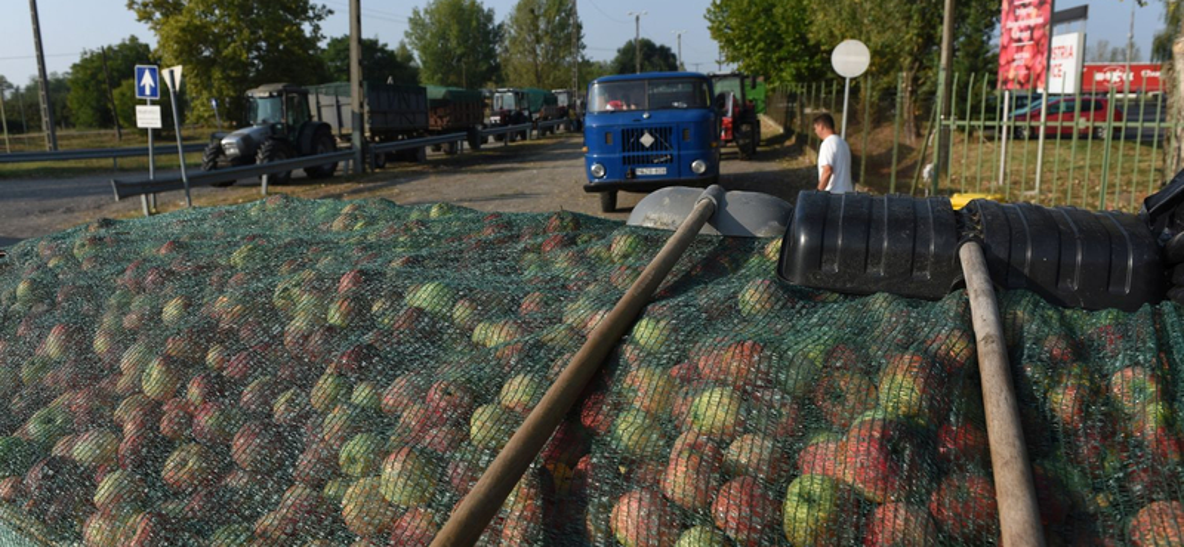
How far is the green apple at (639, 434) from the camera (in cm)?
229.7
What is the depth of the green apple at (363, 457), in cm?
249.2
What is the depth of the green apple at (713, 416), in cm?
225.8
